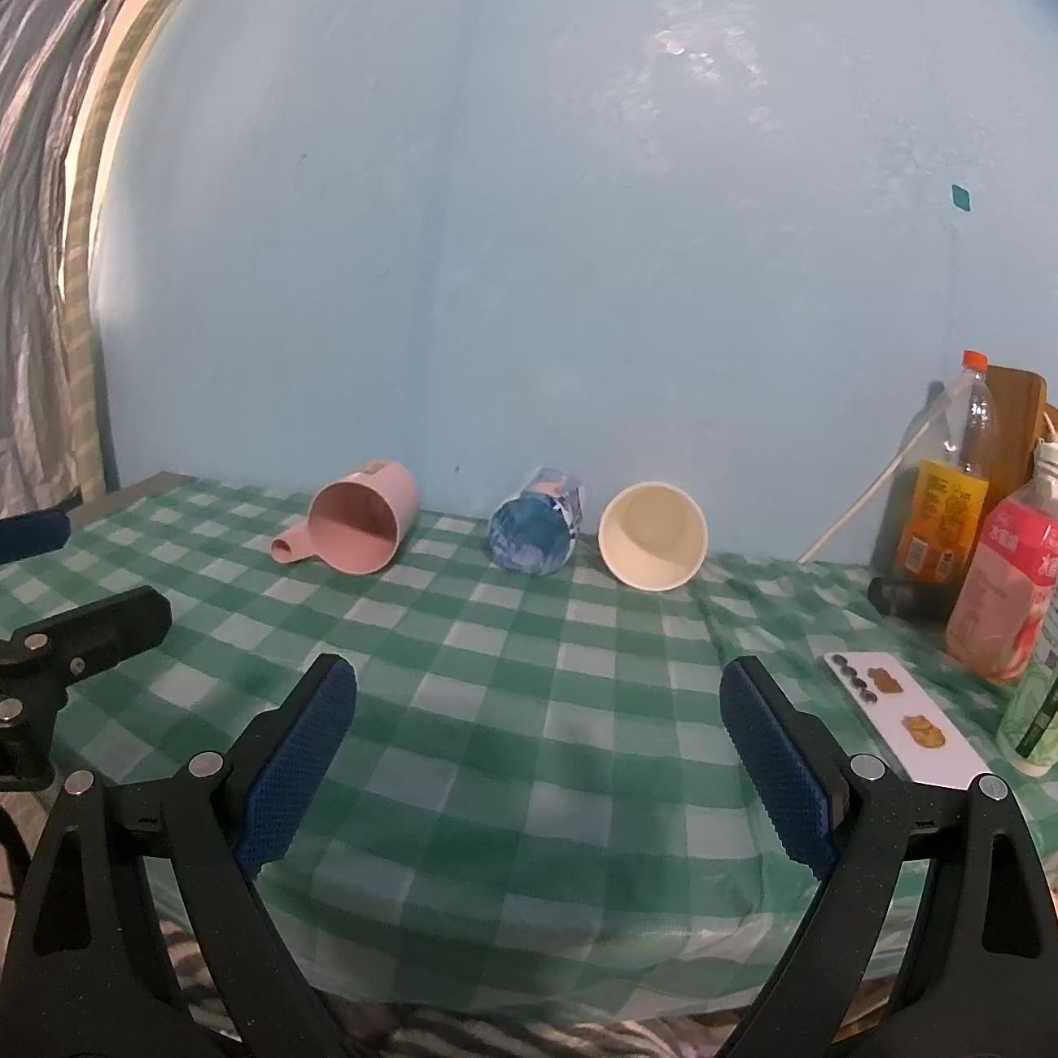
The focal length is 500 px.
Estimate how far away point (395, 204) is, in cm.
41.3
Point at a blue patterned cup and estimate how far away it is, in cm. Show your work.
Pixel: (536, 533)
Endpoints: (495, 509), (580, 531)
Apparent size = √((580 - 495)² + (531 - 509)²) = 88 px
Physical size ≈ 6.7 cm
Depth = focal length × physical size / apparent size = 500 × 6.7 / 88 = 38.1 cm
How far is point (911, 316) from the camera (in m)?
0.393
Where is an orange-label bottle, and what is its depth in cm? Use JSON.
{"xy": [947, 504], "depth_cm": 37.3}
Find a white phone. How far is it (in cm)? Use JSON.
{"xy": [907, 721], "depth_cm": 23.7}
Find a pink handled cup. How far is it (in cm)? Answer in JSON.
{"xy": [361, 527], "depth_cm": 39.9}
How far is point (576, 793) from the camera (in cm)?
19.8
